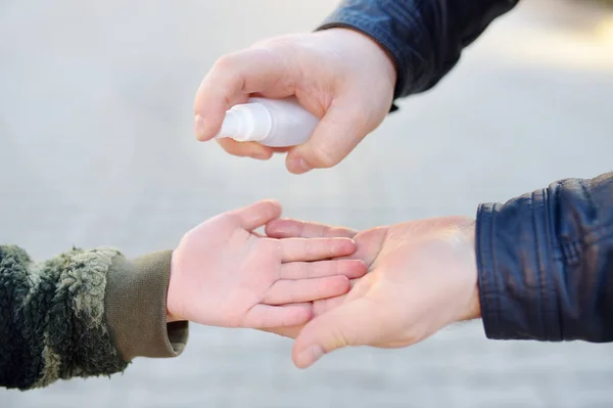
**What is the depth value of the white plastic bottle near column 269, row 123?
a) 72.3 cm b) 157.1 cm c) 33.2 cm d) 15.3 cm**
a

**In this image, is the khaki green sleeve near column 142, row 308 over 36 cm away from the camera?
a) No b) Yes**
b

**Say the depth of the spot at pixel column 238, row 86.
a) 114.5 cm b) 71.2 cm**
b

